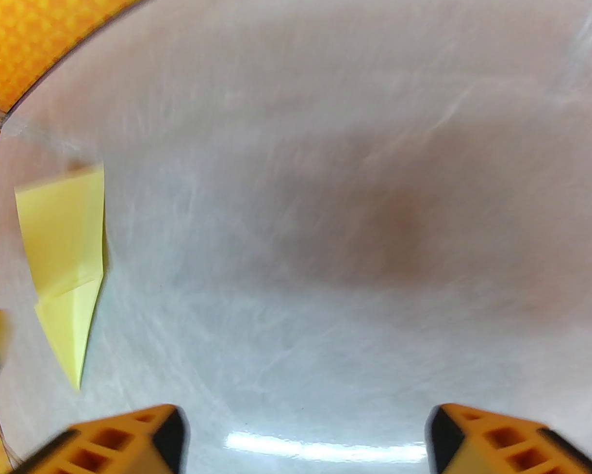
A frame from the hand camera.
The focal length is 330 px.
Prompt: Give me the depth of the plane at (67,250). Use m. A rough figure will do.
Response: In this image, the depth of the plane at (67,250) is roughly 0.23 m.

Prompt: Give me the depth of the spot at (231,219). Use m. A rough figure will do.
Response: In this image, the depth of the spot at (231,219) is roughly 0.20 m.

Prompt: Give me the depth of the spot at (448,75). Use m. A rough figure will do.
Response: In this image, the depth of the spot at (448,75) is roughly 0.17 m.

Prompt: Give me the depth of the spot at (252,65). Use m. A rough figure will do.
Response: In this image, the depth of the spot at (252,65) is roughly 0.22 m.

